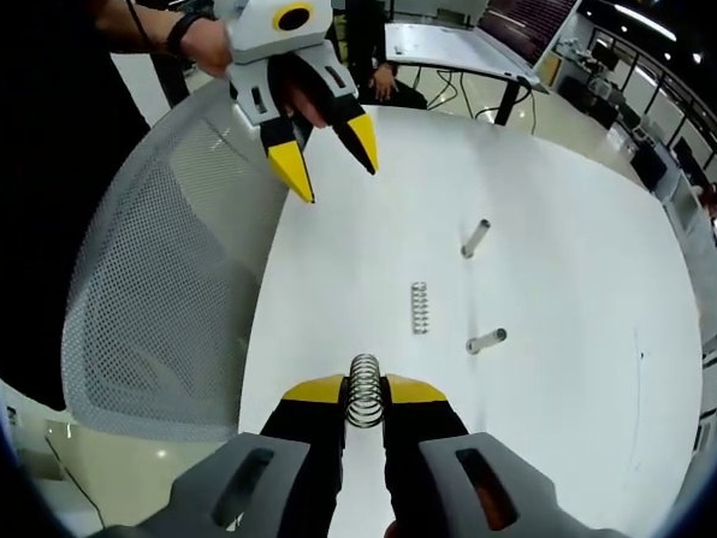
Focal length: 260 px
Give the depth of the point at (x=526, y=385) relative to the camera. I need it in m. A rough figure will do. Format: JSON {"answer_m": 0.21}
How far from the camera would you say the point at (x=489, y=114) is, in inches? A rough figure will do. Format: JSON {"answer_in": 62}
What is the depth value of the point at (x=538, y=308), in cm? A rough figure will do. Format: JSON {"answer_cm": 25}
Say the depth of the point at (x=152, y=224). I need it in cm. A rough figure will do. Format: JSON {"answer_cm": 19}
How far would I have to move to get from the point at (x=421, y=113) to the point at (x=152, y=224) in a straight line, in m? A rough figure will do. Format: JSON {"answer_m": 0.48}
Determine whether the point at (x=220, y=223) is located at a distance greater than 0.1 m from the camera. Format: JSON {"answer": true}
